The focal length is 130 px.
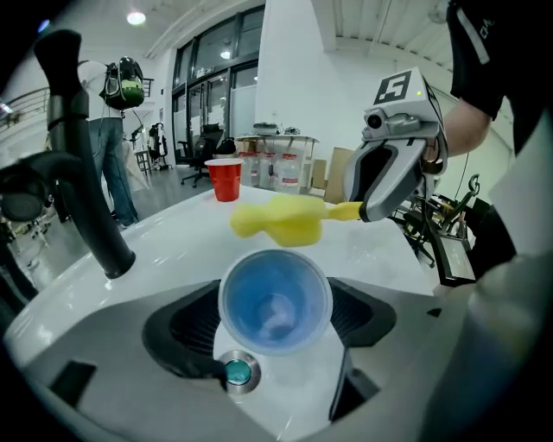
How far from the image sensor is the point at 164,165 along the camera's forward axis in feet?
10.972

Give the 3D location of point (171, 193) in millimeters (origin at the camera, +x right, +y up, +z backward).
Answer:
(-1581, 382, -1694)

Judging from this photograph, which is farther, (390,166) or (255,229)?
(390,166)

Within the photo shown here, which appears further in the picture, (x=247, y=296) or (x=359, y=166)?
(x=359, y=166)

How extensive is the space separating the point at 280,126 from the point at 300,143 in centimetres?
68.6

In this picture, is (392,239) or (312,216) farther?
(392,239)

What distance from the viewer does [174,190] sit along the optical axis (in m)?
1.800

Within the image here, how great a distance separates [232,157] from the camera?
6.071 ft

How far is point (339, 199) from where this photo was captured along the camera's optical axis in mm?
2001

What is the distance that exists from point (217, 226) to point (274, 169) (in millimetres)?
1599

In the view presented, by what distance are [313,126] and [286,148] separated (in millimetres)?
636

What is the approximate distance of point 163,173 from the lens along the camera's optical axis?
2.721 metres

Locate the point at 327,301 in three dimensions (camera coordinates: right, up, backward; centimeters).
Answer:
(3.2, -5.0, -6.8)

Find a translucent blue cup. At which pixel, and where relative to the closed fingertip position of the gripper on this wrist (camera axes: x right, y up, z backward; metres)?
(275, 298), offset (-0.007, -0.010, 0.015)

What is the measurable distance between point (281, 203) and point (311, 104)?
2.480m

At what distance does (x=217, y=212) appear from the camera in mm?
222

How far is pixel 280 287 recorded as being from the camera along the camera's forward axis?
9.4 centimetres

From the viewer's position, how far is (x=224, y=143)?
1.905 m
